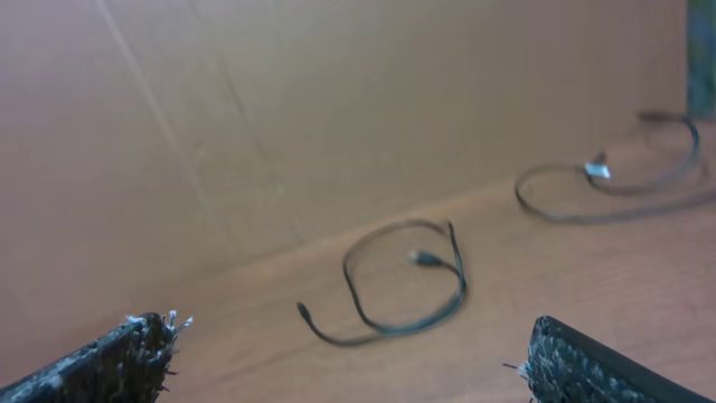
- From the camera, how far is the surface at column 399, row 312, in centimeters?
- The distance from the camera to the surface at column 399, row 312 is 40.7 centimeters.
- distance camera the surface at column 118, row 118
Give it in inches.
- The estimated depth of the surface at column 118, row 118 from the camera is 23.9 inches.
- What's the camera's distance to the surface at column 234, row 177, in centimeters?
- The surface at column 234, row 177 is at a depth of 63.8 centimeters.
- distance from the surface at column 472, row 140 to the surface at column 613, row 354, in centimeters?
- The estimated distance from the surface at column 613, row 354 to the surface at column 472, row 140 is 56.3 centimeters.
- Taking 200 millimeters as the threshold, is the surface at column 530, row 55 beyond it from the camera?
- Yes
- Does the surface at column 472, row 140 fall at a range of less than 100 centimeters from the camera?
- Yes
